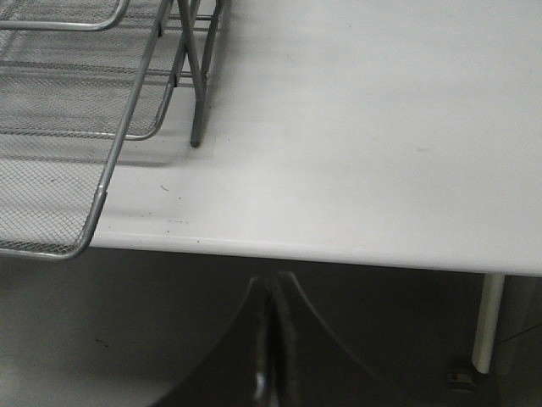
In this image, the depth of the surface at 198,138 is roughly 17.9 in.
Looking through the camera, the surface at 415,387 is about 37.3 in away.
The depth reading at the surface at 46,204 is 16.8 in.
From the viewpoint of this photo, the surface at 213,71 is 20.2 in away.
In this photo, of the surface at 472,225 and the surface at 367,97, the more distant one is the surface at 367,97.
